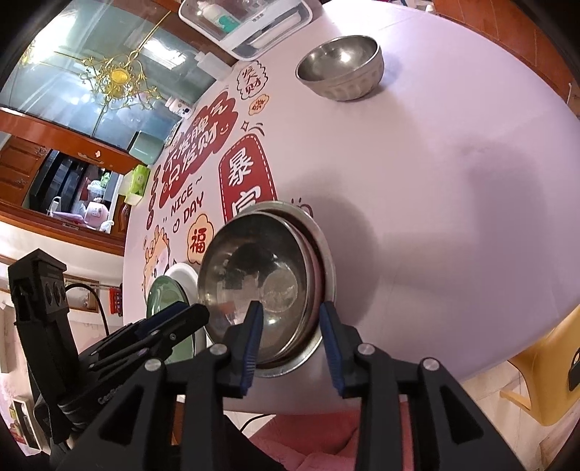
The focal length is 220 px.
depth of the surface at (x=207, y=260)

197mm

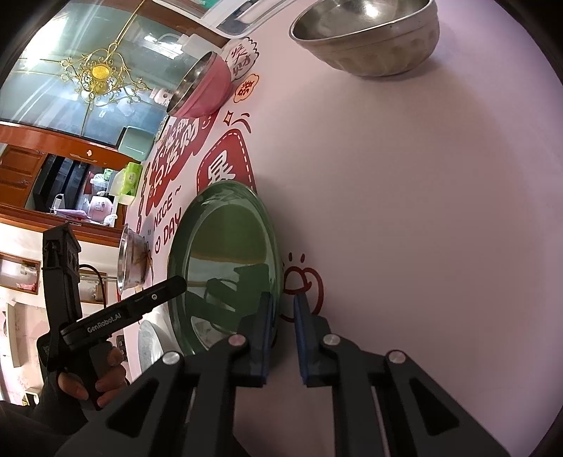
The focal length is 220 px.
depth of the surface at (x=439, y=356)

73mm

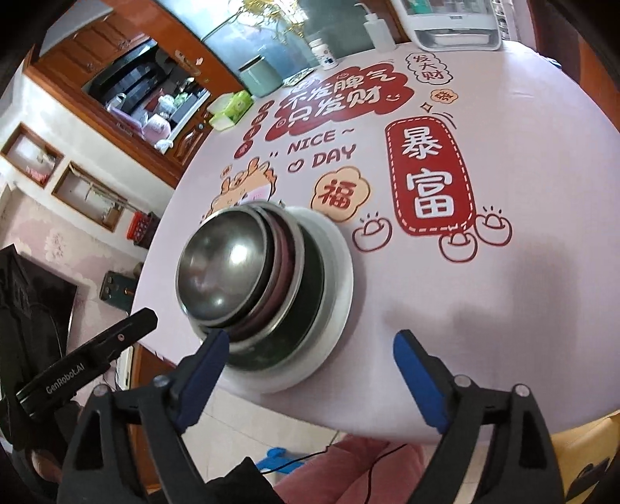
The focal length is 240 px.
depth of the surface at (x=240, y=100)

597mm

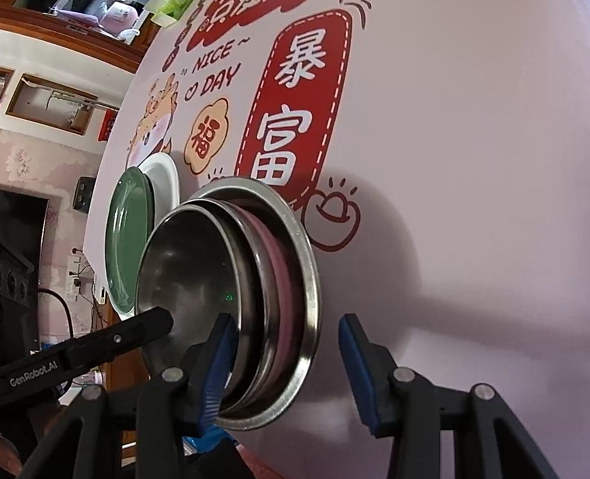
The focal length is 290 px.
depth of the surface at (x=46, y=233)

1319mm

